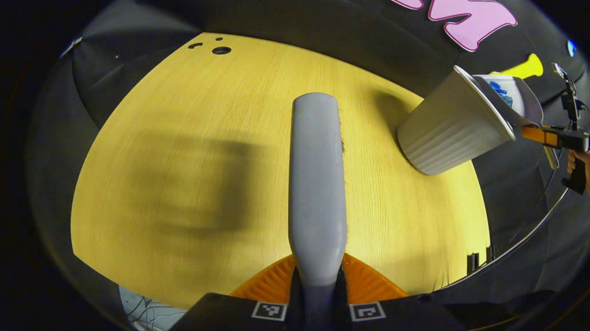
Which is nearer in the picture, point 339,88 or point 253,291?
point 253,291

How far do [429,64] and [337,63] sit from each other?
31.7 centimetres

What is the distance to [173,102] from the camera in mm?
320

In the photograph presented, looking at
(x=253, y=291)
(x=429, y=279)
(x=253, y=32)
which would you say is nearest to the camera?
(x=253, y=291)

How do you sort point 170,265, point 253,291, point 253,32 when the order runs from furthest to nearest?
1. point 253,32
2. point 170,265
3. point 253,291

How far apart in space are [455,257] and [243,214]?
522mm

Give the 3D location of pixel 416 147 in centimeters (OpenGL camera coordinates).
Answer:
(27.7, 4.8, -38.2)

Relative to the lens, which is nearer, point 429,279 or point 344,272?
point 344,272

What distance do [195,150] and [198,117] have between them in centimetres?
7.6

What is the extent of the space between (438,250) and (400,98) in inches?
21.25

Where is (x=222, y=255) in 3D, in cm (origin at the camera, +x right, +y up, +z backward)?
(-10.7, -14.1, -23.6)

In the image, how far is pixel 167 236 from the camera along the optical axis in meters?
0.223

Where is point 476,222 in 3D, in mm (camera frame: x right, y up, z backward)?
(575, -214, -400)

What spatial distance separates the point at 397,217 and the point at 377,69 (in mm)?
543

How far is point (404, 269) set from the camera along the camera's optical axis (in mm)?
286

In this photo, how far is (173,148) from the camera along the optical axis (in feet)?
0.933

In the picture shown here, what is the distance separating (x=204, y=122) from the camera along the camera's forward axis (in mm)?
322

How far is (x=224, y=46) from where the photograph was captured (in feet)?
1.451

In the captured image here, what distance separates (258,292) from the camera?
8.3 cm

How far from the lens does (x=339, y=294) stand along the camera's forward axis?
0.082 meters

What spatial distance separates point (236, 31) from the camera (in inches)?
18.19

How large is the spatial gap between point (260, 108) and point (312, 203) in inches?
12.30
